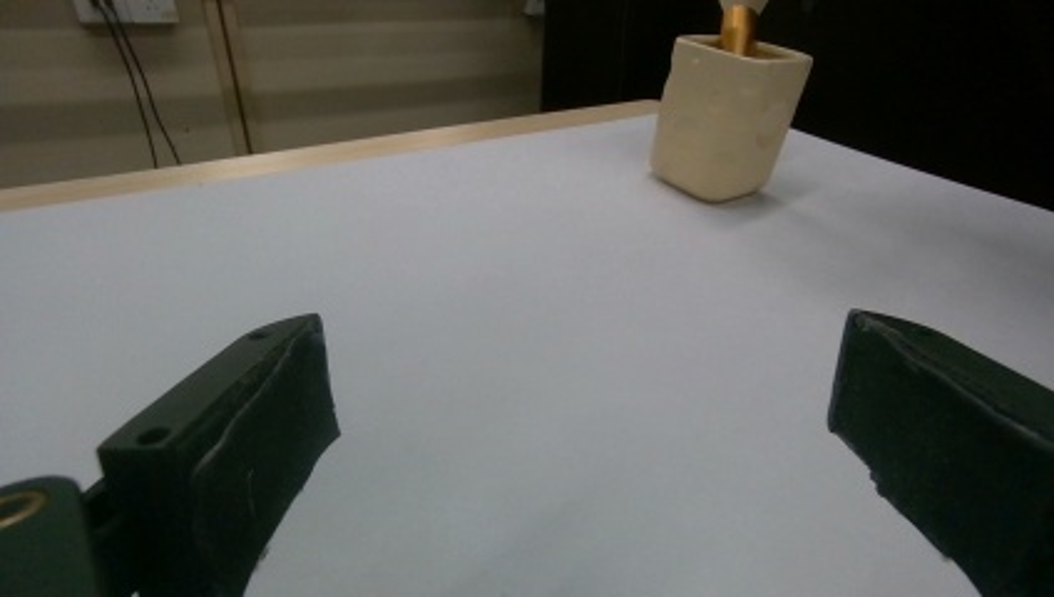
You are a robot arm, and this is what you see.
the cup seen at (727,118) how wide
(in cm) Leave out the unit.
9.3
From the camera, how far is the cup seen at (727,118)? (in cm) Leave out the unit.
38.0
